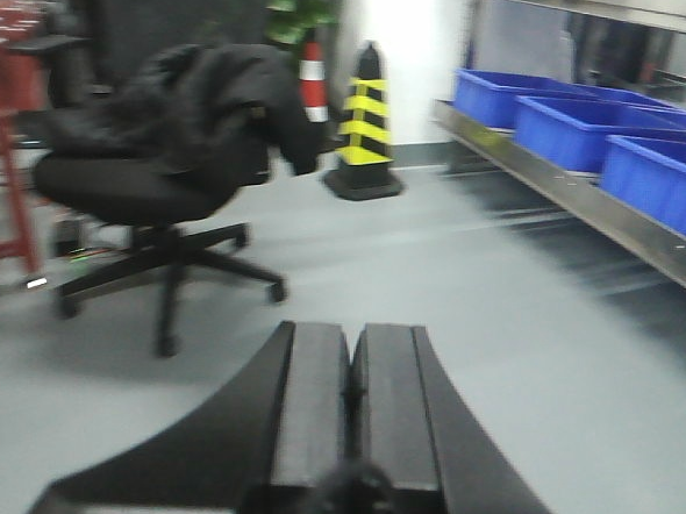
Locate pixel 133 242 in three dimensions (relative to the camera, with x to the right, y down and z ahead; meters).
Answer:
(-0.638, -0.045, 1.754)

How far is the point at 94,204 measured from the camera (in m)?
1.297

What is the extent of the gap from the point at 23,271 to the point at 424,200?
149.2cm

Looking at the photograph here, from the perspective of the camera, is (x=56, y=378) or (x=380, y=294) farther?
(x=380, y=294)

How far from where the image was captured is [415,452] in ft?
0.282

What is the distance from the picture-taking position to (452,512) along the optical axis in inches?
2.90

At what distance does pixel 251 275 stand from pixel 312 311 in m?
0.202

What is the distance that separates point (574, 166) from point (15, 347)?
1653mm

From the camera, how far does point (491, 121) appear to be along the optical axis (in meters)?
2.156

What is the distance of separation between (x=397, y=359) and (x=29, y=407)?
4.665ft

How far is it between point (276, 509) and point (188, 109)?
128.0 centimetres

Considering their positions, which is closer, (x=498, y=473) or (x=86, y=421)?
(x=498, y=473)

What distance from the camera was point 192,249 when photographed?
1632 mm

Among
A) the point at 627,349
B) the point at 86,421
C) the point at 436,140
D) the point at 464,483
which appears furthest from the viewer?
the point at 436,140

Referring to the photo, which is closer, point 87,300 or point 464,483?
point 464,483

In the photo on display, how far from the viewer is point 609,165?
165.2cm

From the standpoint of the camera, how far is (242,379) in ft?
0.335

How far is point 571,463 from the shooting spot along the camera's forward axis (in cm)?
122.6

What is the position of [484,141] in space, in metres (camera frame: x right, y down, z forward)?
(0.525, -0.431, 2.135)

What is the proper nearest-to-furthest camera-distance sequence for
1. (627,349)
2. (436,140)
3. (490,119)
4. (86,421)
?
(86,421) < (627,349) < (490,119) < (436,140)

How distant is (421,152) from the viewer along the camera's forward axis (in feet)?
8.794

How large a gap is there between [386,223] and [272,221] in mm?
435

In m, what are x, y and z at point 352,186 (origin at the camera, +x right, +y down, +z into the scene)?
(0.041, -0.290, 2.358)
